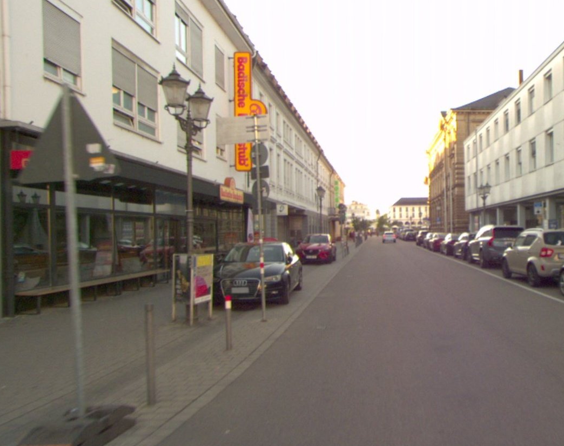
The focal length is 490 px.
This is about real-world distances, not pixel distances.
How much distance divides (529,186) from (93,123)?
2653 centimetres

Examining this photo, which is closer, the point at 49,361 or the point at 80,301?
the point at 49,361

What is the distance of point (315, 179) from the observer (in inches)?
2208

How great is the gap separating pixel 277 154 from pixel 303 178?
12.6 m

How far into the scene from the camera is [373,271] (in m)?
19.7

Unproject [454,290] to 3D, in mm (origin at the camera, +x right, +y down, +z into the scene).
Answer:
(4760, 1836, 12591)

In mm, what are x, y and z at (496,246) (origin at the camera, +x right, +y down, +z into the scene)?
(8302, 878, 17462)

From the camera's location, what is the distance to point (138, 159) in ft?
52.3

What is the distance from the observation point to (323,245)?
82.5 ft

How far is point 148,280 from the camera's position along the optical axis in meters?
16.8

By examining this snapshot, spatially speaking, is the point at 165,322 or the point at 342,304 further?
the point at 342,304

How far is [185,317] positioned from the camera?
9.54 meters

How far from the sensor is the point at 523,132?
3143cm

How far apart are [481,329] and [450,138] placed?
64297 mm

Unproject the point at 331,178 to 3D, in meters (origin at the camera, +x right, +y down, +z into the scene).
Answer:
(8.32, -6.61, 73.88)

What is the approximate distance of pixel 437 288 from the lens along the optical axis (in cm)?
1317

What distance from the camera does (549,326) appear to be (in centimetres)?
751

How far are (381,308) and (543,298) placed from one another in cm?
403

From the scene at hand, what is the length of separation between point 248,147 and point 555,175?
2276 cm

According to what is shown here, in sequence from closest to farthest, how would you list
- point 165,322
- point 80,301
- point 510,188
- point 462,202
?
point 165,322, point 80,301, point 510,188, point 462,202

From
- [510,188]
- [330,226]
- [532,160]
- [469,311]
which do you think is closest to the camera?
[469,311]

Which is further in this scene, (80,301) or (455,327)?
(80,301)

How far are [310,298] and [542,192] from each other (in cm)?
2142
